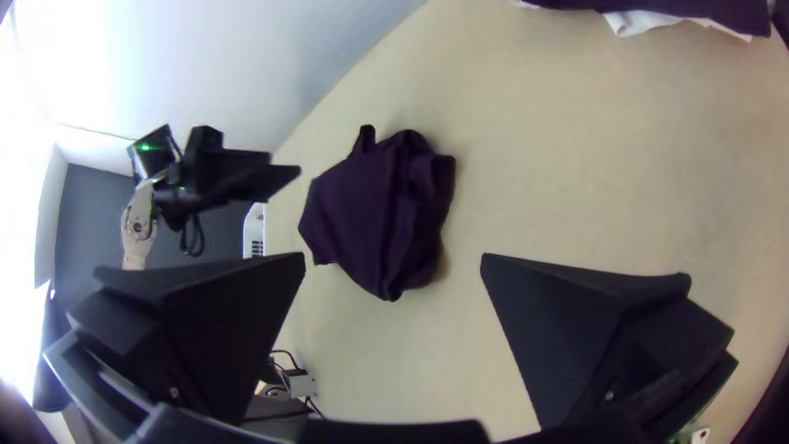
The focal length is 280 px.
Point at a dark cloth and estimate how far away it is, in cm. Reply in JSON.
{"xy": [379, 199], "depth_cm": 35.6}
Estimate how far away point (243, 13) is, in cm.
49.7
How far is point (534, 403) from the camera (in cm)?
6.2
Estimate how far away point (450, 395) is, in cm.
27.2
